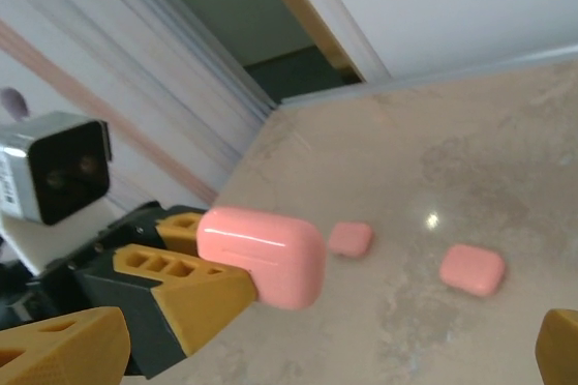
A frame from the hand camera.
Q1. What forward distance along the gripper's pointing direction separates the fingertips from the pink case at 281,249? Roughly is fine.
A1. roughly 69 millimetres

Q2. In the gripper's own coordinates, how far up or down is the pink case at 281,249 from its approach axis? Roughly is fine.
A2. 29 millimetres down

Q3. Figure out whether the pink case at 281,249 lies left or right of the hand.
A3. left

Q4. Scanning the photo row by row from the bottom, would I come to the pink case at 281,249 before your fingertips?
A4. no

